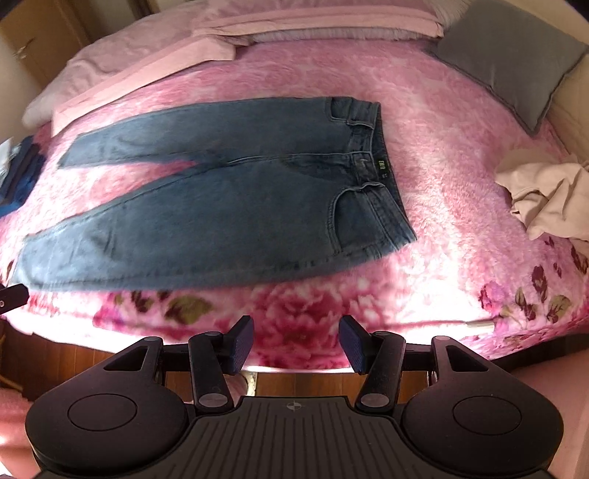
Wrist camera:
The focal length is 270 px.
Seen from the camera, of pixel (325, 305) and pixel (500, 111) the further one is pixel (500, 111).
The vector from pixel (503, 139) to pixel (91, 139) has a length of 113 cm.
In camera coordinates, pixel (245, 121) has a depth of 53 cm.
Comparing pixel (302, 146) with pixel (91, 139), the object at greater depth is pixel (91, 139).
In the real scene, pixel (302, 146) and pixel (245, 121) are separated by 16 cm, point to point.
